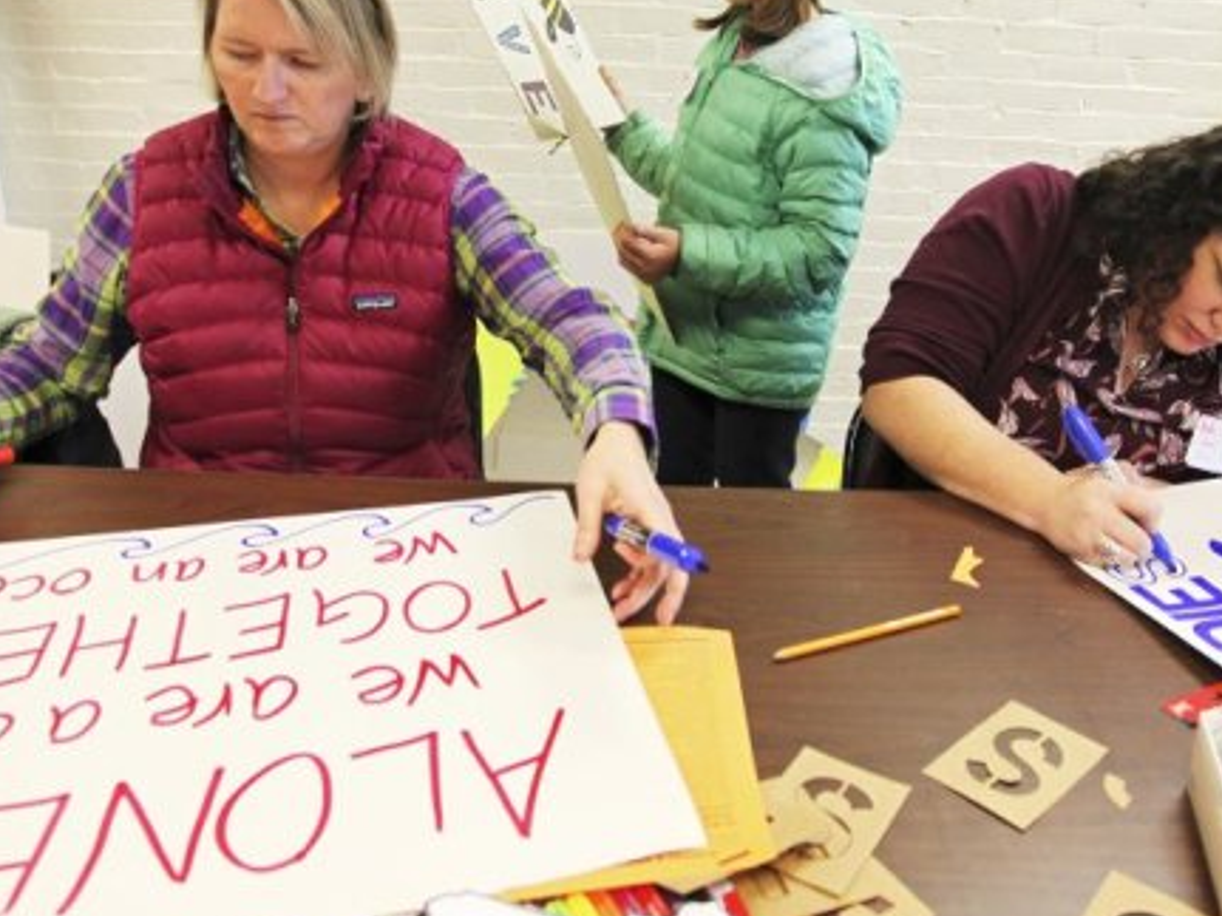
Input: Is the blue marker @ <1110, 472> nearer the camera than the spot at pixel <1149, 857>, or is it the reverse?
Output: spot at pixel <1149, 857>
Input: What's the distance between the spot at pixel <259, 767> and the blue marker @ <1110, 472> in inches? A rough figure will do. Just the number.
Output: 25
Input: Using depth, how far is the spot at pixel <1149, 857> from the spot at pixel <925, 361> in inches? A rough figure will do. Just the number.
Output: 23
